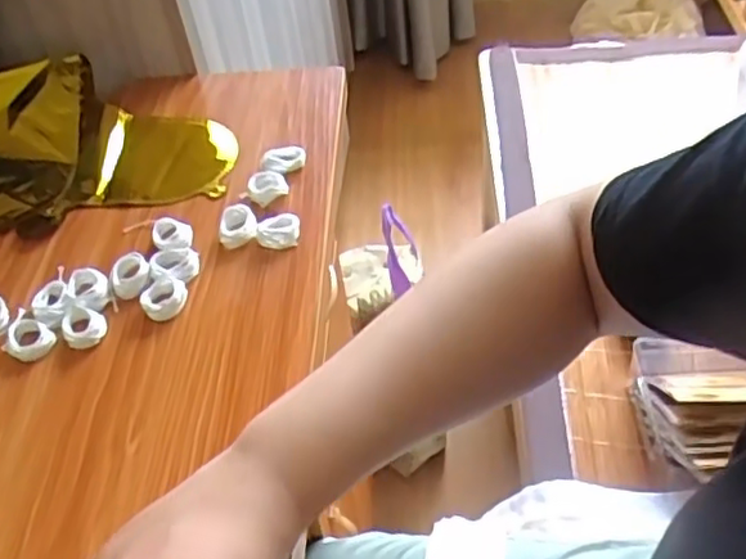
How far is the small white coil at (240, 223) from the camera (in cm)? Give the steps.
Endpoints: (238, 202), (238, 248)
Actual size ≈ 3.3 cm
Size in the image = 248 − 202 = 46 px
Focal length ≈ 770 px
Depth = focal length × actual size / size in the image = 770 × 3.3 / 46 = 55.2 cm
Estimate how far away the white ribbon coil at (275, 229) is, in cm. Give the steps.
Endpoints: (256, 231), (300, 231)
Actual size ≈ 3.1 cm
Size in the image = 300 − 256 = 44 px
Depth = focal length × actual size / size in the image = 770 × 3.1 / 44 = 54.2 cm
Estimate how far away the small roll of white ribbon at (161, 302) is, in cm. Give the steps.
Endpoints: (139, 298), (187, 298)
Actual size ≈ 3.2 cm
Size in the image = 187 − 139 = 48 px
Depth = focal length × actual size / size in the image = 770 × 3.2 / 48 = 51.3 cm
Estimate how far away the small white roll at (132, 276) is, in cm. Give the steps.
Endpoints: (130, 252), (130, 299)
Actual size ≈ 3.3 cm
Size in the image = 299 − 252 = 47 px
Depth = focal length × actual size / size in the image = 770 × 3.3 / 47 = 54.1 cm
